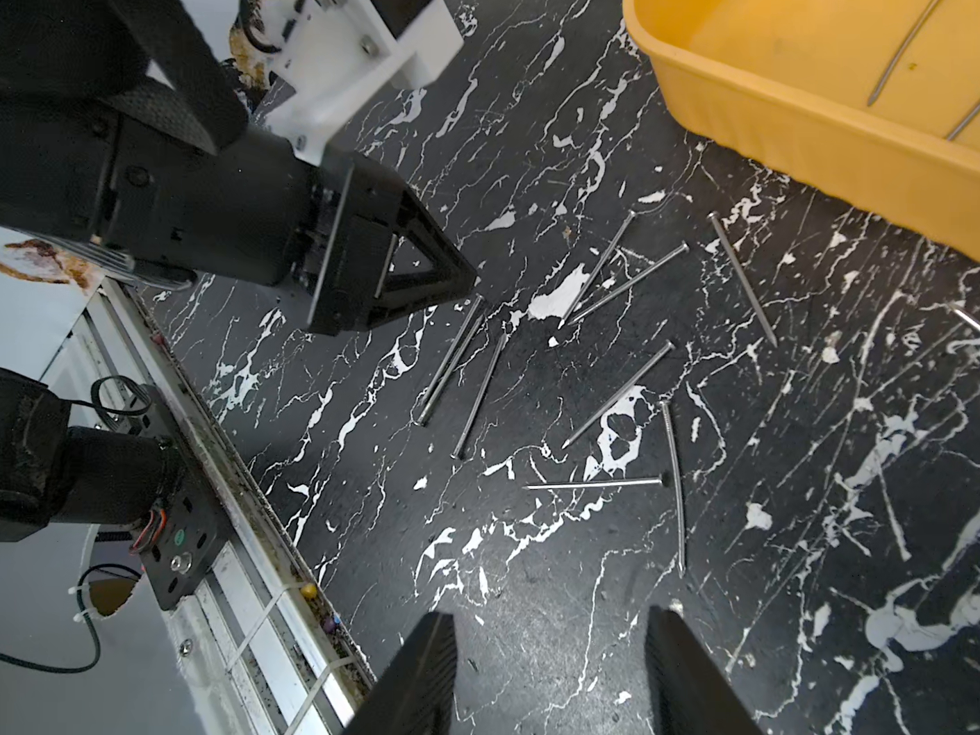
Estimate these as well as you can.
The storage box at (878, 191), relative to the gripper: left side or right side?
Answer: Easy: right.
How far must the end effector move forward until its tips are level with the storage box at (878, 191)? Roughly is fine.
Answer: It's 6 in.
